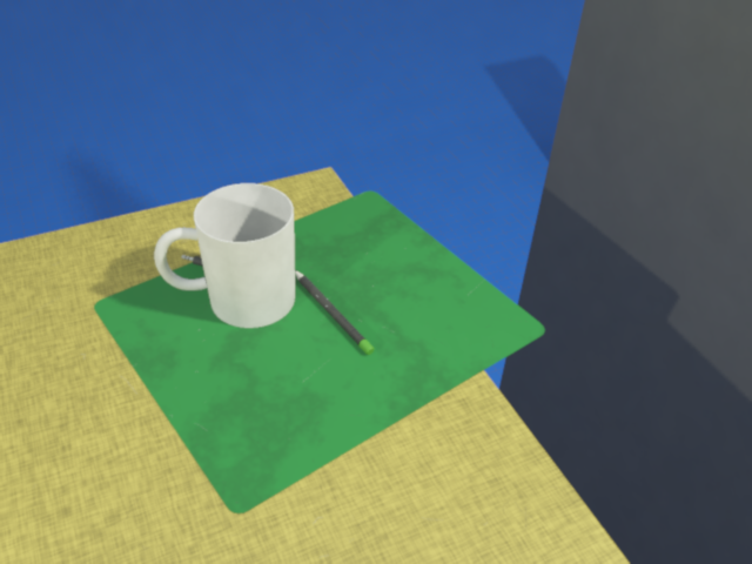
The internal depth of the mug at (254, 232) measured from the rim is 9.9 centimetres.
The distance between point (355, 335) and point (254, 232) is 14.1 centimetres.
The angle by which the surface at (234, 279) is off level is 88°.
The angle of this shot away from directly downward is 48°.
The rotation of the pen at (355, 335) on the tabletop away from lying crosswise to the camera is 54°.
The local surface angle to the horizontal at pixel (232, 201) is 89°.
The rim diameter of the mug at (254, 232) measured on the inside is 8.2 centimetres.
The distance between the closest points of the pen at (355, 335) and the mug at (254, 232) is 0.7 centimetres.
